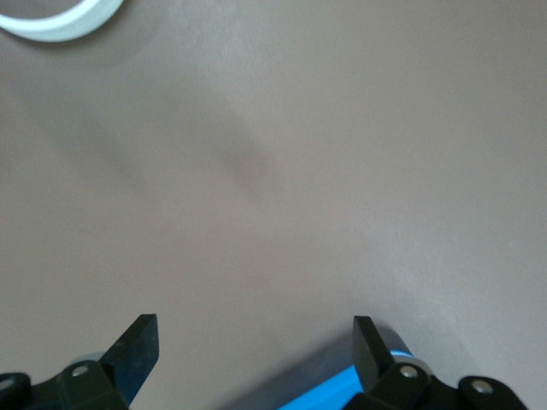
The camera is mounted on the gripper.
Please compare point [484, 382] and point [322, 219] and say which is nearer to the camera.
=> point [484, 382]
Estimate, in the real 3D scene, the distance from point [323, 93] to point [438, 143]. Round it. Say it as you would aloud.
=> eleven centimetres
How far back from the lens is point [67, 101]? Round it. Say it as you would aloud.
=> twenty-nine centimetres
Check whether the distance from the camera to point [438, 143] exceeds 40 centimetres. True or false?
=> false
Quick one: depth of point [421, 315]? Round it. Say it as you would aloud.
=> thirty-one centimetres
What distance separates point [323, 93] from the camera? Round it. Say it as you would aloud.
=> twenty-eight centimetres
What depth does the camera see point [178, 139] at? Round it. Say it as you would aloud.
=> twenty-nine centimetres
